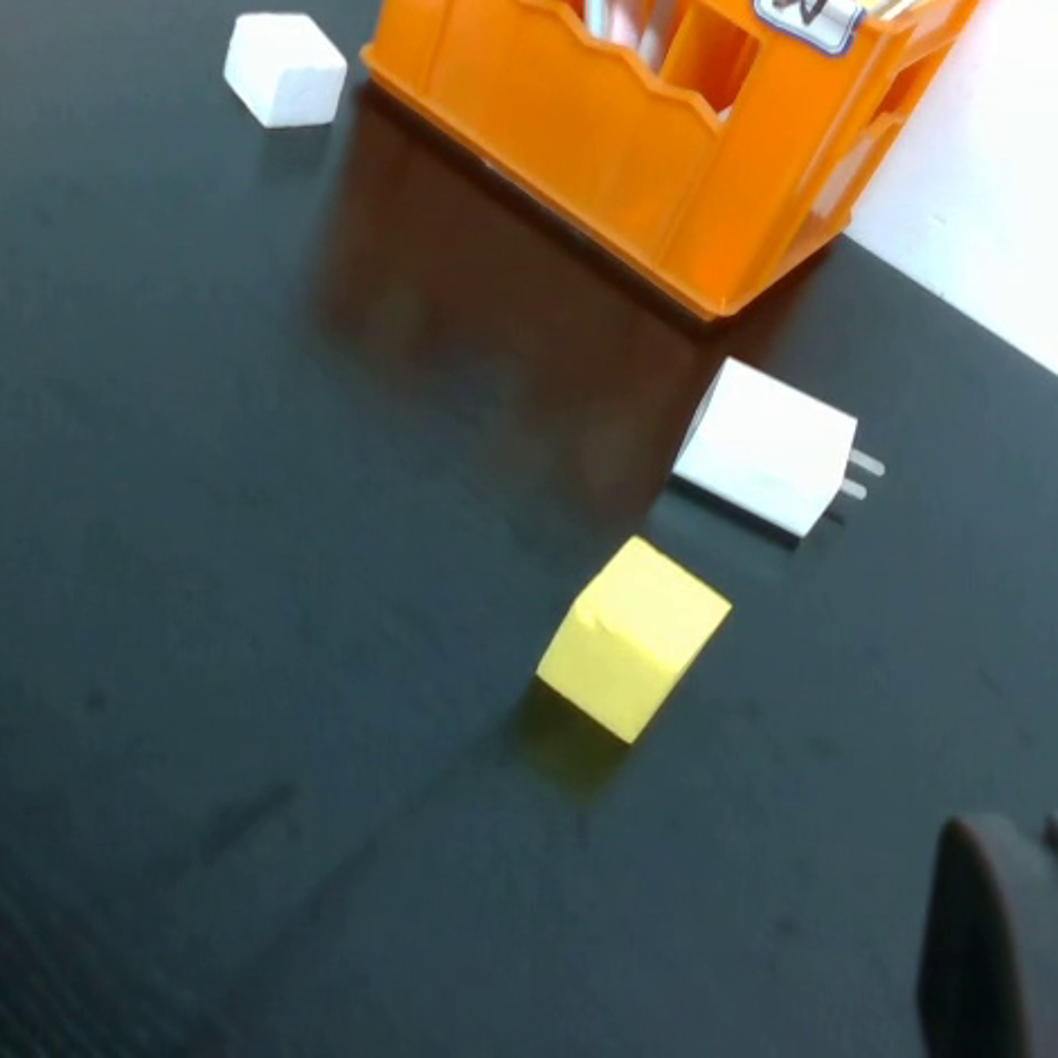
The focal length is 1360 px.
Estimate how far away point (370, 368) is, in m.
0.47
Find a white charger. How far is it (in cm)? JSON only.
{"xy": [766, 449], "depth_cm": 47.5}
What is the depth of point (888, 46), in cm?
48.8
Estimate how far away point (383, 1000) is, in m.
0.32
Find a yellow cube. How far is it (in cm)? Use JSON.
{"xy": [635, 629], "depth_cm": 37.8}
